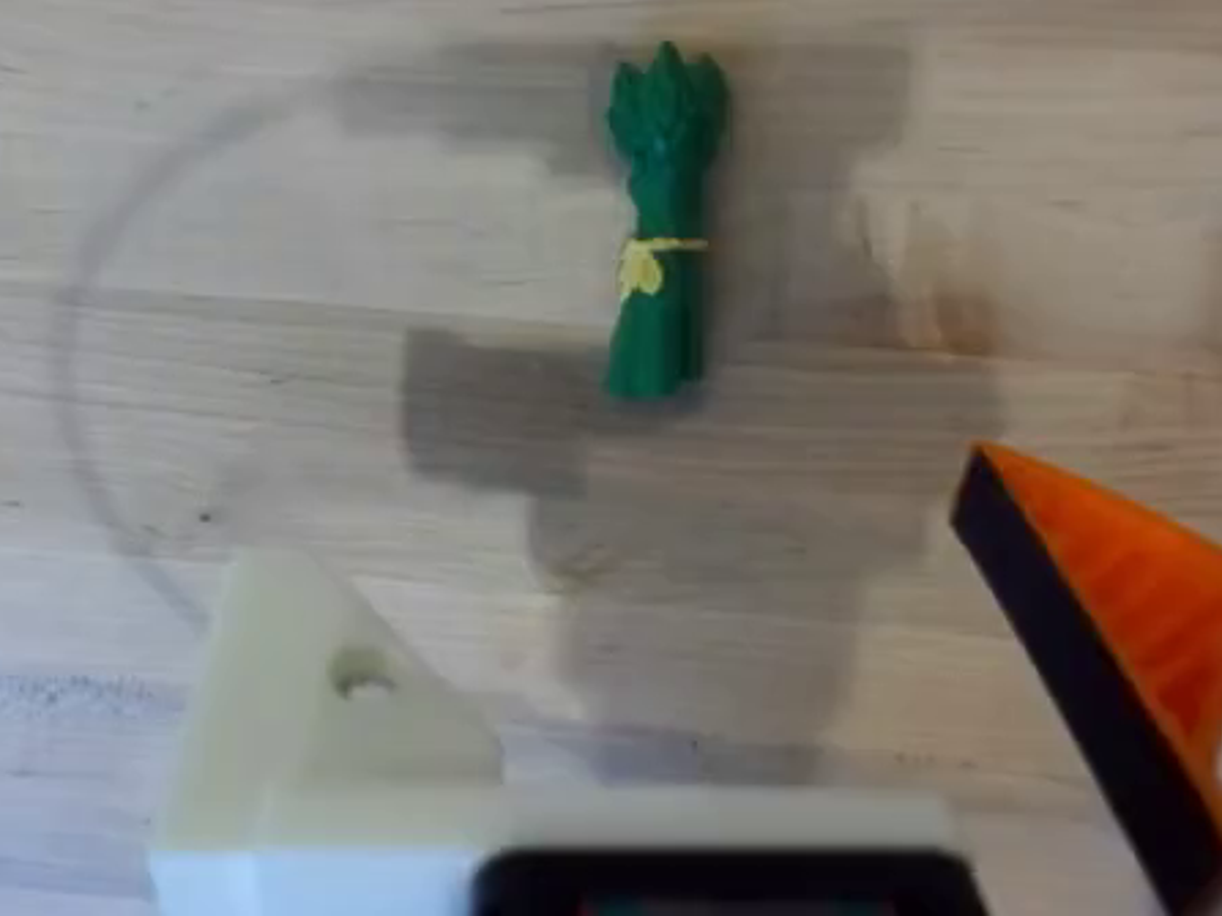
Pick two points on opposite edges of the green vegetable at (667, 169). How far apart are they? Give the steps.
Actual size: about 10.0 cm
Opposite edges: (667, 42), (667, 397)
Size in pixels = 397 - 42 = 355 px
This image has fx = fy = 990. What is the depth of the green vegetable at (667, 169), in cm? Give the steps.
Depth = focal length * actual size / size in pixels = 990 * 10.0 / 355 = 27.9 cm
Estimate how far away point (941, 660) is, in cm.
32.9
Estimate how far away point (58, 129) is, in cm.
31.5
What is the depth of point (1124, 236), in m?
0.297
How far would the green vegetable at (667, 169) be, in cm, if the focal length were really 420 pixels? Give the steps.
Depth = focal length * actual size / size in pixels = 420 * 10.0 / 355 = 11.8 cm
